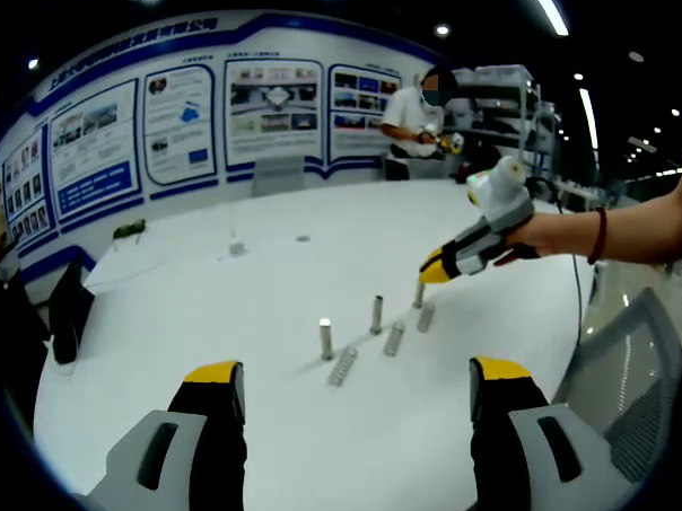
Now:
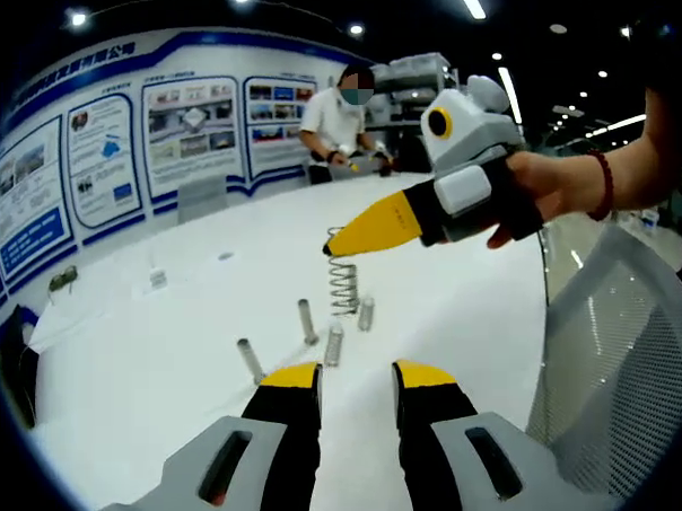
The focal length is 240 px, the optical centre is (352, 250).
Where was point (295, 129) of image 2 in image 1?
[377, 121]
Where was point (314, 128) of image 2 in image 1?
[396, 122]
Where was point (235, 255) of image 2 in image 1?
[313, 239]
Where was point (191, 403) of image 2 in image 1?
[260, 364]
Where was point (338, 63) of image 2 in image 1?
[423, 61]
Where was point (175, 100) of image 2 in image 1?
[259, 78]
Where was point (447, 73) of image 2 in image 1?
[530, 88]
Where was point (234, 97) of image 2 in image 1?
[319, 82]
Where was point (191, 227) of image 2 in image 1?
[269, 203]
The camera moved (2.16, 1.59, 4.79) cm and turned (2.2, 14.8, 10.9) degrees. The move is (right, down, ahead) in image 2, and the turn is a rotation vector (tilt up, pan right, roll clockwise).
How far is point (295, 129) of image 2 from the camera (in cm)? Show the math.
In image 1: (377, 121)
Lens distortion: too large to triangulate
Depth ≈ 239.7 cm
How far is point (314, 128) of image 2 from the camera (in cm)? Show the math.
In image 1: (396, 122)
Lens distortion: too large to triangulate
Depth ≈ 136.4 cm
